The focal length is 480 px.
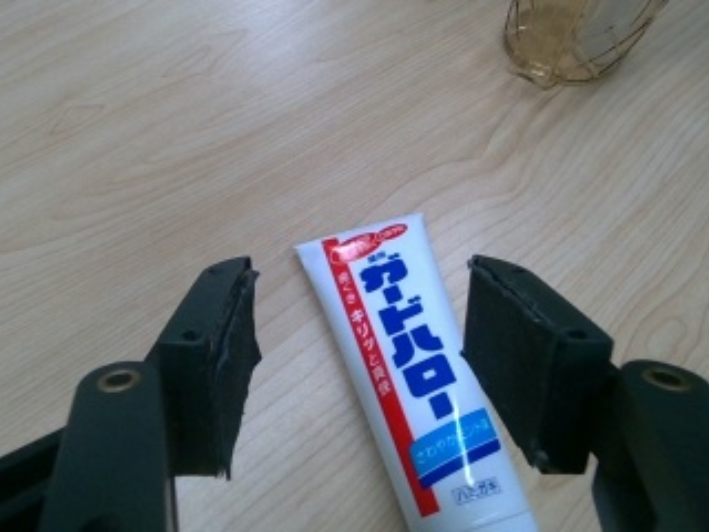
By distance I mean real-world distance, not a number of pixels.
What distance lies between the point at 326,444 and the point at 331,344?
41 millimetres

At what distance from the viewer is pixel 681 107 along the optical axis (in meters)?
0.284

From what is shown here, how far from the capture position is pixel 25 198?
228 millimetres

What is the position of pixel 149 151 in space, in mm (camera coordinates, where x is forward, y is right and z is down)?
(246, -109, -61)

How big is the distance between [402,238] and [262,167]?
0.085m

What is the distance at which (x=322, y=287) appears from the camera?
7.99 inches

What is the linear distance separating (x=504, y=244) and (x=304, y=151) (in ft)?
0.363

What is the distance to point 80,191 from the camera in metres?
0.232

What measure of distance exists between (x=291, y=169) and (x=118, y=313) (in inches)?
4.31

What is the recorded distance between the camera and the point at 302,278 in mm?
220

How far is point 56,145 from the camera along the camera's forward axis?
244mm

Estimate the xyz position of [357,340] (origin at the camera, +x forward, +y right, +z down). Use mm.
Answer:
(185, 1, 28)

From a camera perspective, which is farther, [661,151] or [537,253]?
[661,151]

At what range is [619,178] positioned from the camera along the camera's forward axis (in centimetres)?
25.8

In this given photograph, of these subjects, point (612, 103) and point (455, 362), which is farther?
point (612, 103)

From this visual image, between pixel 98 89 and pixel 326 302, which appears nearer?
pixel 326 302

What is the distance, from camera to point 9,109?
25.3 cm

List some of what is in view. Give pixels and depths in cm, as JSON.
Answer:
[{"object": "tube", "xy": [408, 366], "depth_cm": 17.5}]
